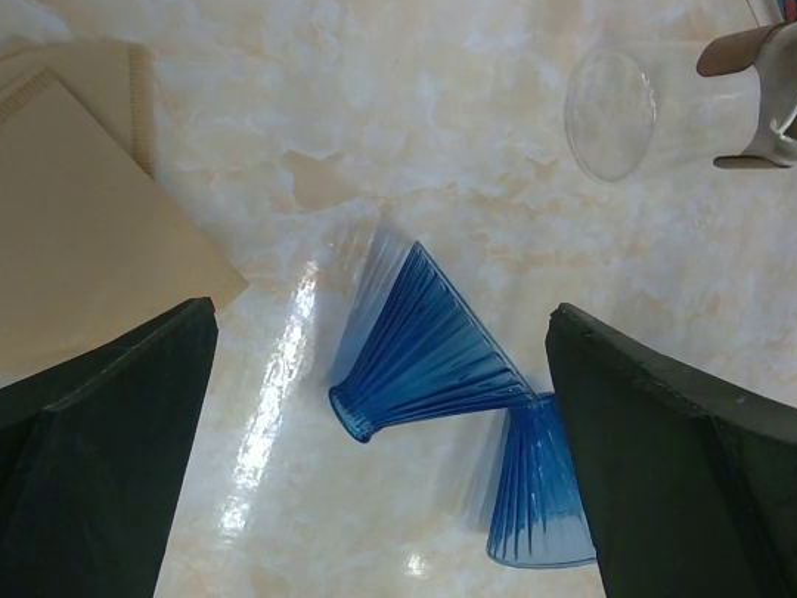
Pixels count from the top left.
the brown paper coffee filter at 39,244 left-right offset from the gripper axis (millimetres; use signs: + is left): +132
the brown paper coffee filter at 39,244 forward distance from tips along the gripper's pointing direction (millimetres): 61
